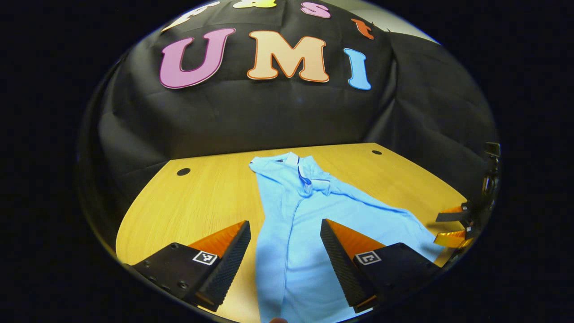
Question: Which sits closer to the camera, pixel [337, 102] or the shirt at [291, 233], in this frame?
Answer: shirt at [291, 233]

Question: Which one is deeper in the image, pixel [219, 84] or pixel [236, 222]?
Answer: pixel [219, 84]

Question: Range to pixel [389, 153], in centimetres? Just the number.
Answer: 56.8

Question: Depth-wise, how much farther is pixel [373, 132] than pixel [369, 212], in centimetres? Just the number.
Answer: 42.3

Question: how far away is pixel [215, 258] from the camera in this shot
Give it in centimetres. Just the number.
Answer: 6.3

